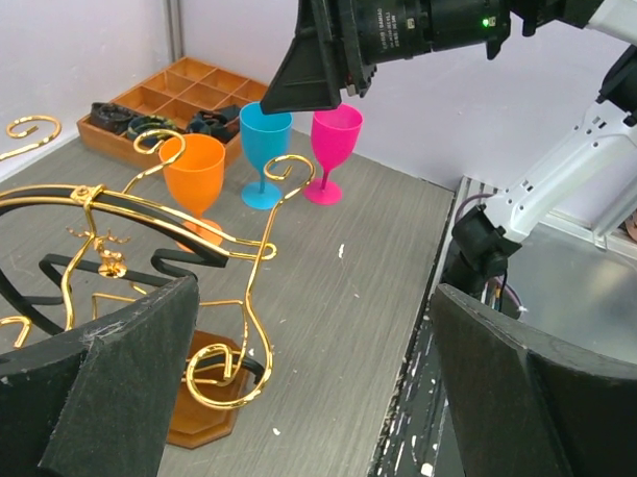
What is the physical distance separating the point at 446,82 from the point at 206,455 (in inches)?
28.91

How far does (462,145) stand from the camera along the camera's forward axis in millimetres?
848

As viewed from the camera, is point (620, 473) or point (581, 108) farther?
point (581, 108)

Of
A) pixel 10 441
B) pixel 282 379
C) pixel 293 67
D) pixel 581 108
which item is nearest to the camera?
pixel 10 441

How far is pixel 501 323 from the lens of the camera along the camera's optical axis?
0.101 metres

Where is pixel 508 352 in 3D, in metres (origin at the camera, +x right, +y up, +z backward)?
(0.042, -0.025, -0.089)

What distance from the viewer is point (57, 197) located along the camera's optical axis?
28.7cm

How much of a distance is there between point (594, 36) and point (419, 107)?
0.305 m

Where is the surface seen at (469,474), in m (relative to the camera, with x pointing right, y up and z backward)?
(0.042, -0.065, -0.110)

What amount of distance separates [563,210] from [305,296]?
0.596 meters

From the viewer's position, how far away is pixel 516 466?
0.279 ft

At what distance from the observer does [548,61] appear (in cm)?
69.1

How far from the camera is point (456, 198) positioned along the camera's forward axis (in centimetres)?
83.9

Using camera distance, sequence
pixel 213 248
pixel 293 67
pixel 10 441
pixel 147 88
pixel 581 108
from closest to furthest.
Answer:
1. pixel 10 441
2. pixel 213 248
3. pixel 293 67
4. pixel 581 108
5. pixel 147 88

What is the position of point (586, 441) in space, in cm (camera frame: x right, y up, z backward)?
(4.3, -3.2, -6.4)

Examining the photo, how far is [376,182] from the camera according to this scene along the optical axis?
82.6cm

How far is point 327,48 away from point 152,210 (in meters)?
0.180

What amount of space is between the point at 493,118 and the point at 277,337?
1.931ft

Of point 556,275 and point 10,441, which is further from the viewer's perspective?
point 556,275

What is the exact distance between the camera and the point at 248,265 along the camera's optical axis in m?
0.634

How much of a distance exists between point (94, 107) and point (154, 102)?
14.3cm

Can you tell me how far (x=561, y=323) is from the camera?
0.657m

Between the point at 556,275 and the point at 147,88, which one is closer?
the point at 556,275
